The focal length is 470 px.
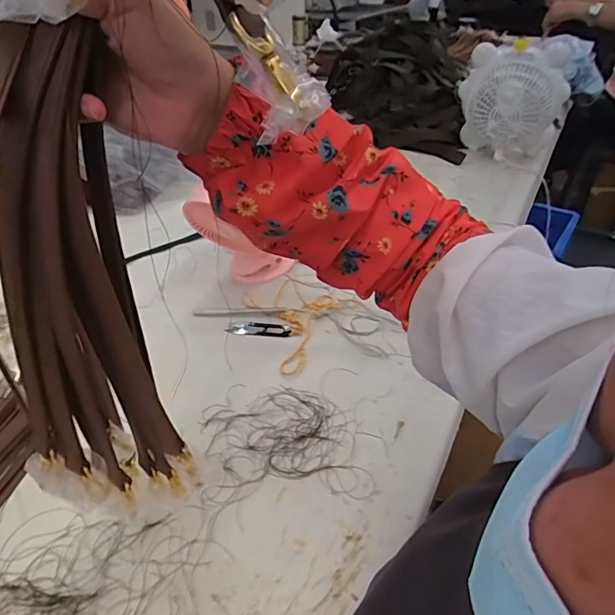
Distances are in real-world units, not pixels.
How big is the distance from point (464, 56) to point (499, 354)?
81.85 inches

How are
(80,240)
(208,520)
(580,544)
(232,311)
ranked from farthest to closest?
(232,311)
(208,520)
(80,240)
(580,544)

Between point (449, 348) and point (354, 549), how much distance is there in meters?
0.25

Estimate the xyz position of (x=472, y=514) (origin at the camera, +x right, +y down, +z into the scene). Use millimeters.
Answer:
(99, 125, 280)

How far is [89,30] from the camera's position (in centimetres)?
23.2

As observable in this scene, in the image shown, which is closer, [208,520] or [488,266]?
[488,266]

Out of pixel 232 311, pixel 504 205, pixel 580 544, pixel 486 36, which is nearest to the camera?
pixel 580 544

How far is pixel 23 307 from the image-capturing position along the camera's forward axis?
0.876 feet

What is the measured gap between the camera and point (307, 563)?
44.3 cm

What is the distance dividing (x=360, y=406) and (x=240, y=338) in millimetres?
211

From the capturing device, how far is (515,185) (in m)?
1.09

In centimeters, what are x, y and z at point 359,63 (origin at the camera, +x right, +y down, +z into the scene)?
(15.4, -72.6, 138.5)

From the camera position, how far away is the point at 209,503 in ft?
1.62

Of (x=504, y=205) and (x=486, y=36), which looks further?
(x=486, y=36)

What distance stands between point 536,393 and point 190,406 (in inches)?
17.14

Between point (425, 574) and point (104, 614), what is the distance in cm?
30.7

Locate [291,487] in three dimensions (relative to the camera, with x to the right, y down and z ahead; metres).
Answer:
(-0.018, 0.195, 0.506)

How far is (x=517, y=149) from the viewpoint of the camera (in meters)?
1.18

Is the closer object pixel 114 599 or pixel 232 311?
pixel 114 599

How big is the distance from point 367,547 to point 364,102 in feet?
3.90

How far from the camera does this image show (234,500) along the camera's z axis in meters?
0.50

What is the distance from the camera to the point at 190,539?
1.525 feet

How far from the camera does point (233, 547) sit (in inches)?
18.00
